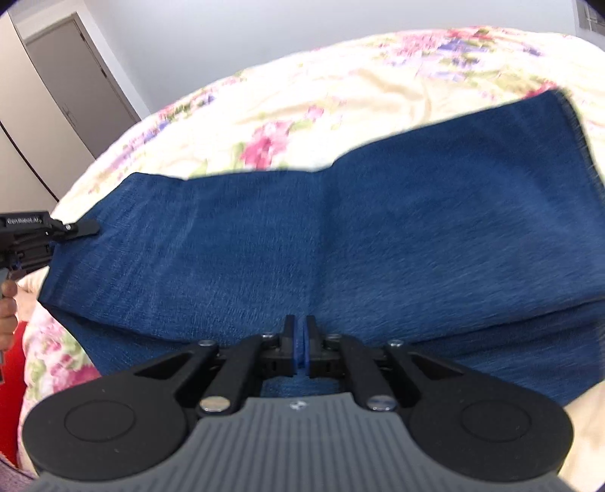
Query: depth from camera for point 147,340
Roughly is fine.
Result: About 17 cm
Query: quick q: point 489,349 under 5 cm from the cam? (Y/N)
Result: N
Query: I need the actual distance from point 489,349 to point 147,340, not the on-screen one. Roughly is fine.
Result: About 21 cm
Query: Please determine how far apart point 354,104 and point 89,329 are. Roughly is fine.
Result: About 40 cm
